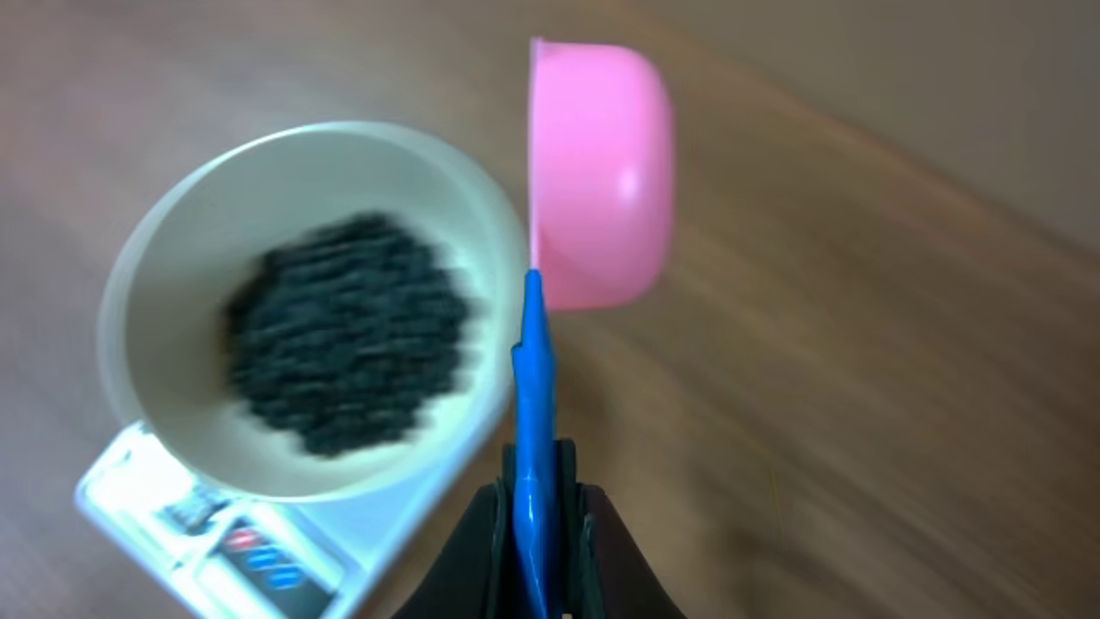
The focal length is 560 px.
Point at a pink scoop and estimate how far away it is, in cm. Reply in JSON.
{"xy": [602, 109], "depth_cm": 13.6}
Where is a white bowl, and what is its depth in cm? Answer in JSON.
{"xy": [318, 172], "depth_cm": 27.6}
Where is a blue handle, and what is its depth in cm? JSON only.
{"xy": [533, 353], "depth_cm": 9.6}
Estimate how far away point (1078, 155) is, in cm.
32.5
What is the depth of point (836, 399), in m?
0.327
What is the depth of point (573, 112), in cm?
13.6
